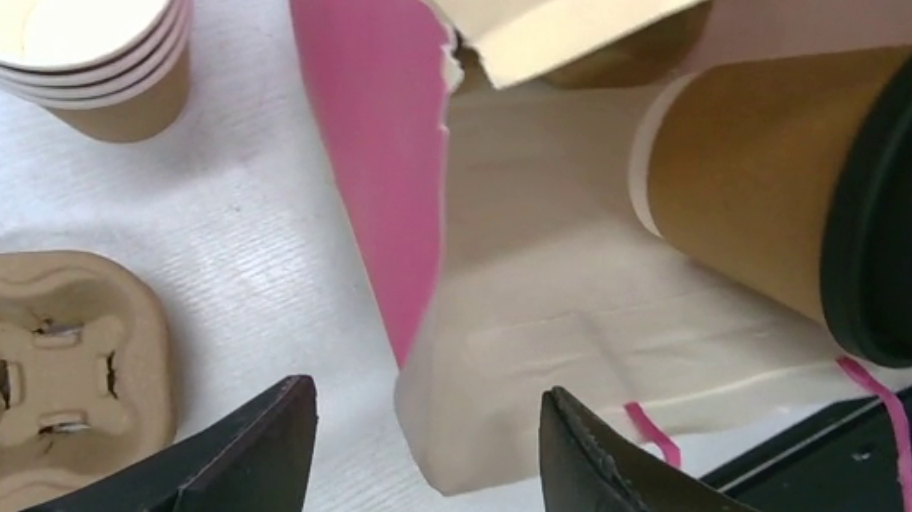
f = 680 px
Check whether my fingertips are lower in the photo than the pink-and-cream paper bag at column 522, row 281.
yes
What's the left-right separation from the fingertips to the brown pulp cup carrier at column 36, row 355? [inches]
7.2 to the left
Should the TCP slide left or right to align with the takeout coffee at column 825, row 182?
right
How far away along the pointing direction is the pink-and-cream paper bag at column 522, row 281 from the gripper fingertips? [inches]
3.1
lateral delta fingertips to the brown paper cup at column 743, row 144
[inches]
3.3 to the right
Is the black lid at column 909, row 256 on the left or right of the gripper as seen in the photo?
right
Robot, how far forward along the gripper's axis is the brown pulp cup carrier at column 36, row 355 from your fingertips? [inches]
3.8
